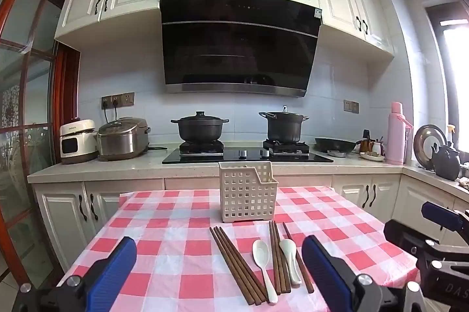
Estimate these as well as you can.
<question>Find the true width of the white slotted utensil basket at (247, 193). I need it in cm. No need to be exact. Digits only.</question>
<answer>15</answer>
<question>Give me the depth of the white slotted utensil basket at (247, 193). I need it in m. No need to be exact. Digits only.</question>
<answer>0.50</answer>
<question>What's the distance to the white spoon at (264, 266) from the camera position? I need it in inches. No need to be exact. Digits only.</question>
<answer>14</answer>
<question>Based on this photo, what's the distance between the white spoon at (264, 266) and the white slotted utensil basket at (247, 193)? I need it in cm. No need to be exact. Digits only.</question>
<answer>20</answer>
